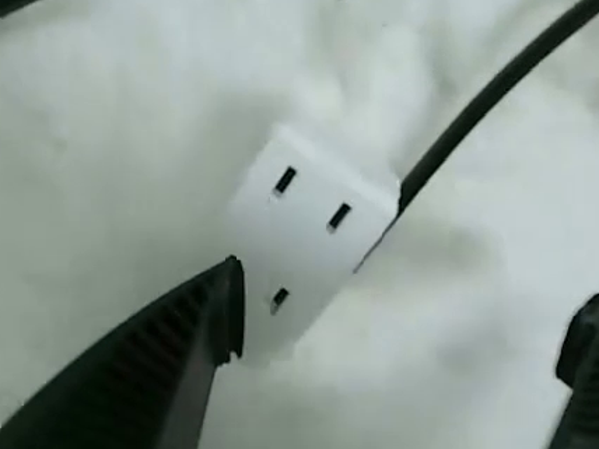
Q1. The point at (x=273, y=360) — depth? Use cm.
A1. 16.0

Q2. How far into the scene is the point at (x=448, y=126), counting from the camera? Use cm.
A2. 13.3

Q3. Distance of the point at (x=240, y=46) from the lens? Use cm.
A3. 13.2

Q4. What's the depth of the point at (x=350, y=80) in this frame? Use cm.
A4. 13.2

Q5. What's the range from the camera to the point at (x=503, y=355)? Use cm.
A5. 15.3

Q6. Range to the point at (x=552, y=93)? Use cm.
A6. 12.9

